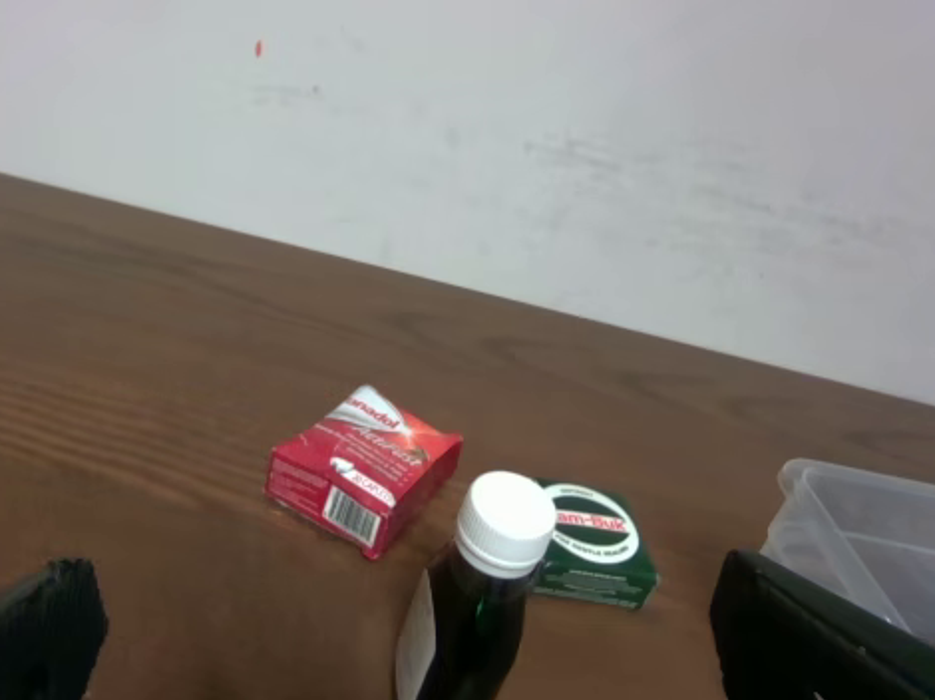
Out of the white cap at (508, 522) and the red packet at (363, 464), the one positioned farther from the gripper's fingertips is the red packet.
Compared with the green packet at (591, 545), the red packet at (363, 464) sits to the left in the photo.
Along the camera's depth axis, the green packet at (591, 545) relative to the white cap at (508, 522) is farther.
